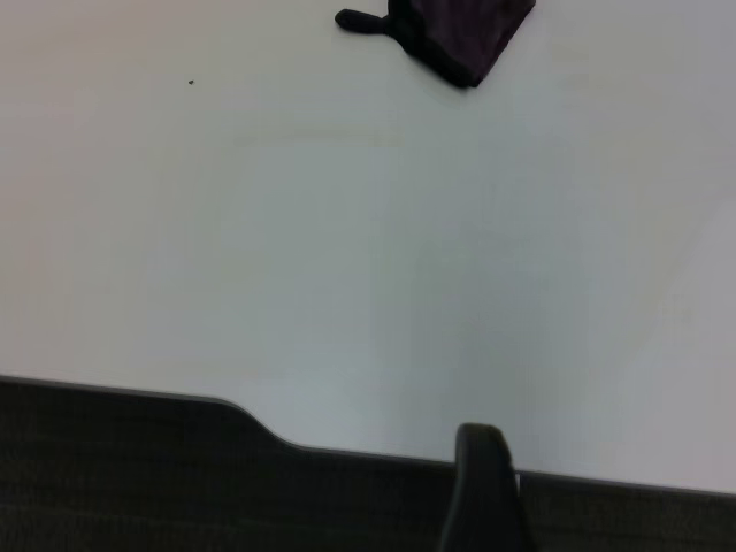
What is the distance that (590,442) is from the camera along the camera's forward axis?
1.489 ft

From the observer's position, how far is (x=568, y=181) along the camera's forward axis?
52.5 centimetres

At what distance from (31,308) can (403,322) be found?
252 mm

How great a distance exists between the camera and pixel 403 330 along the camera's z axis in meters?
0.48

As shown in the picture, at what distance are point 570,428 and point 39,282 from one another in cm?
37.1

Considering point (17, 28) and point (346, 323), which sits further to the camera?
point (17, 28)

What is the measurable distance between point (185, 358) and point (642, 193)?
350 millimetres

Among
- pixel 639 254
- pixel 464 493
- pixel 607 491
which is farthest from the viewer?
pixel 639 254

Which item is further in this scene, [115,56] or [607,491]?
[115,56]

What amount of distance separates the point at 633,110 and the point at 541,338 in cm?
20.6

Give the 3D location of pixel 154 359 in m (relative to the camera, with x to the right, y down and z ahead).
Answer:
(-0.138, 0.052, 0.467)

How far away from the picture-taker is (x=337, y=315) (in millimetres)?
482

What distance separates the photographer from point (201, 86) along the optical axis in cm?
54.9

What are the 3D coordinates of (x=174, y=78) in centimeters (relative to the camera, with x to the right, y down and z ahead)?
(-14.7, -15.9, 55.1)

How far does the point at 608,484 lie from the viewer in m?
0.44

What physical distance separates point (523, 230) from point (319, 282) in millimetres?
154

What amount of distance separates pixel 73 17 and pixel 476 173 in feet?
1.14

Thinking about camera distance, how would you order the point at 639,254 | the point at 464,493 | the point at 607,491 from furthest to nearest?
1. the point at 639,254
2. the point at 607,491
3. the point at 464,493

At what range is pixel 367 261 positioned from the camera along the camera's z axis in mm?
497

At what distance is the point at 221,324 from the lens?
1.566 ft

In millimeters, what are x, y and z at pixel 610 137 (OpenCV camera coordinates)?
(190, -111, 540)

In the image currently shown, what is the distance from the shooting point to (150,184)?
0.52 m

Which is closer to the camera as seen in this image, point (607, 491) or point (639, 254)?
point (607, 491)
